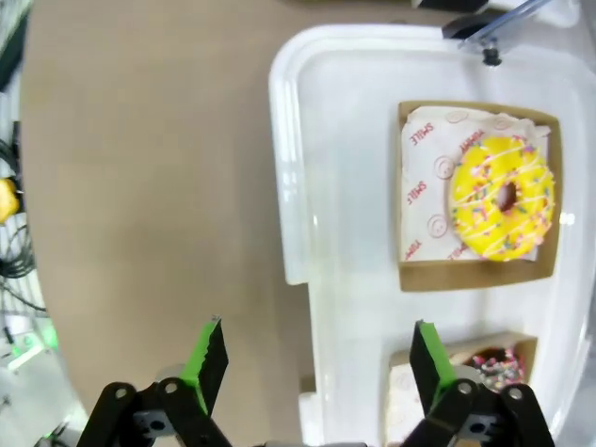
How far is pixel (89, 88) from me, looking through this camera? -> 222mm
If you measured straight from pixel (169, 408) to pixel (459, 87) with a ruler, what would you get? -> 243mm
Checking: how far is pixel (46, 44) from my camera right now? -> 218mm
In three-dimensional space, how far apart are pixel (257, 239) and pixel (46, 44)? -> 264mm
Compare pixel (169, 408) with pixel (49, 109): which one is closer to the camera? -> pixel (169, 408)
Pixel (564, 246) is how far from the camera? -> 222mm
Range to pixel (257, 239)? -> 231mm
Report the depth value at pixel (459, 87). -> 207mm
